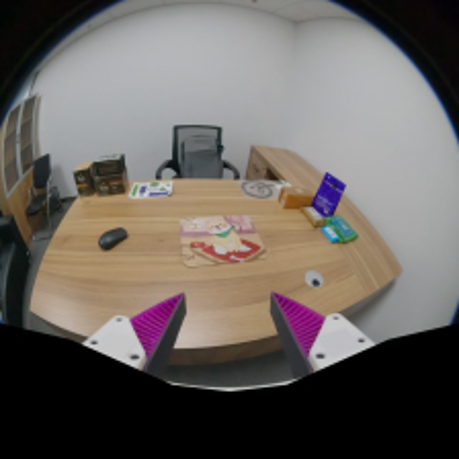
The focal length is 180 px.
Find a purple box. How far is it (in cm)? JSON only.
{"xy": [328, 195], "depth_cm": 72.9}
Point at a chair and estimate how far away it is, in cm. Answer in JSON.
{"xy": [197, 150], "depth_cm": 129.3}
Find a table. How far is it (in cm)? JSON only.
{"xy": [123, 287], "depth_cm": 38.5}
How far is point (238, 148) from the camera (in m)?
1.865
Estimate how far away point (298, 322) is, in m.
0.103
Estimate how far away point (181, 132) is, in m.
1.300
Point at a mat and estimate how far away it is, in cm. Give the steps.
Position in the image: (220, 242)
Opposite edges: (181, 242), (258, 237)
Span in pixels = √((258 - 181)² + (242 - 237)²) = 77 px
Real span ≈ 25.5 cm
Depth = focal length × real span / span in pixels = 180 × 25.5 / 77 = 59.6 cm
